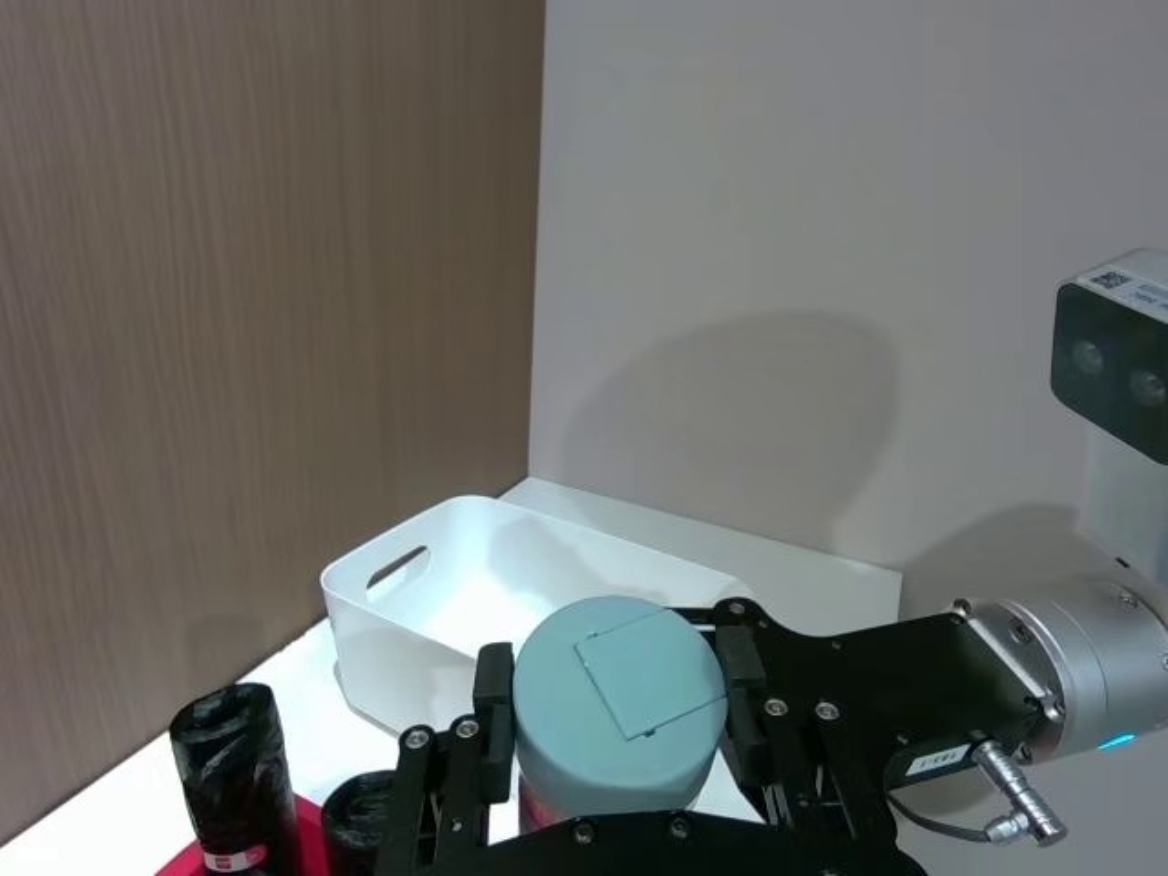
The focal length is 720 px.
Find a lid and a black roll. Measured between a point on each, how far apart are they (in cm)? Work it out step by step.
Lid: pixel (617, 683), depth ≈ 16.6 cm
Black roll: pixel (229, 734), depth ≈ 33.1 cm
Gap in the image plane ≈ 19.3 cm
Depth gap = 33.1 - 16.6 = 16.5 cm
Straight-line distance = √(gap in the image plane² + depth gap²) = √(19.3² + 16.5²) = 25.4 cm
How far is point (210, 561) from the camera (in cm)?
55.1
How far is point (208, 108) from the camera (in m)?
0.473
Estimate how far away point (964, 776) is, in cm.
84.9
